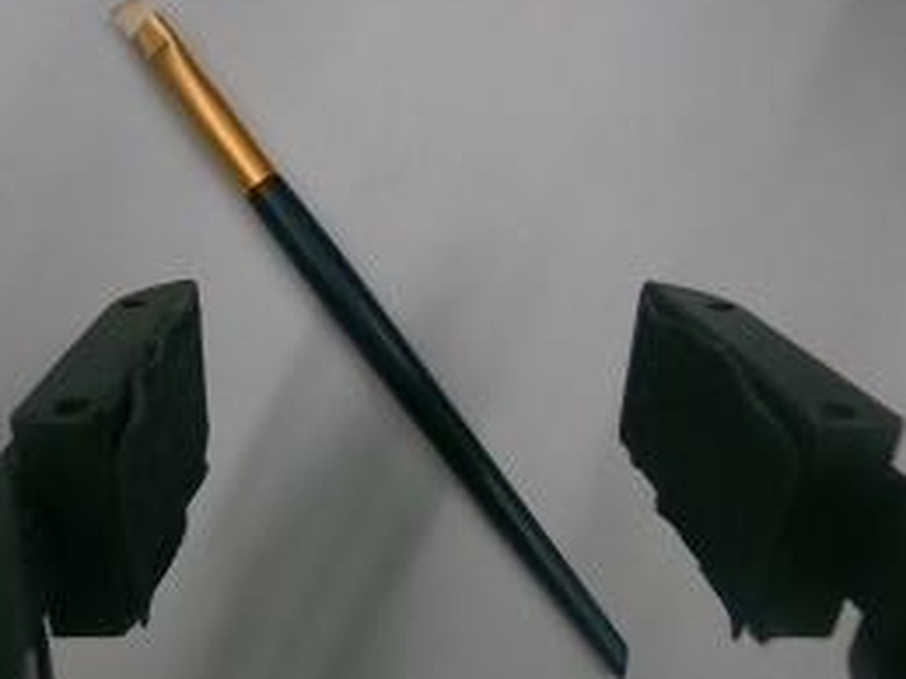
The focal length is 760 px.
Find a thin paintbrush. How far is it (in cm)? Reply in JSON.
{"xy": [341, 288], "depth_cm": 13.7}
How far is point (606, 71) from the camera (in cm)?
15.5
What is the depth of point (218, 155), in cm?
13.8
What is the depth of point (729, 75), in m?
0.16
